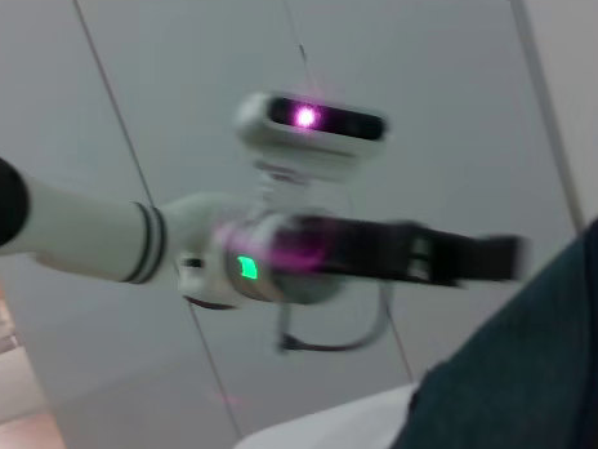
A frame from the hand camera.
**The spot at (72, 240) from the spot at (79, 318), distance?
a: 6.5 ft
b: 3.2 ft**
b

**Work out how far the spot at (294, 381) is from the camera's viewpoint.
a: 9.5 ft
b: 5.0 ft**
b

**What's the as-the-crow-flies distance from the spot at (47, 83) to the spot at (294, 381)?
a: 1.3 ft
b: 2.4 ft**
b

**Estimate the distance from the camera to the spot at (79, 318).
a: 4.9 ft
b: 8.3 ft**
a

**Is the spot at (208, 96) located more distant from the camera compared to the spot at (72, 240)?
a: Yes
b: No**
a

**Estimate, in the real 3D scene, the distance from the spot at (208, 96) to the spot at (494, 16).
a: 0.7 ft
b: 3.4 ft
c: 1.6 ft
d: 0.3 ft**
c

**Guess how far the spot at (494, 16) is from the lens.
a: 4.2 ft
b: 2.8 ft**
a

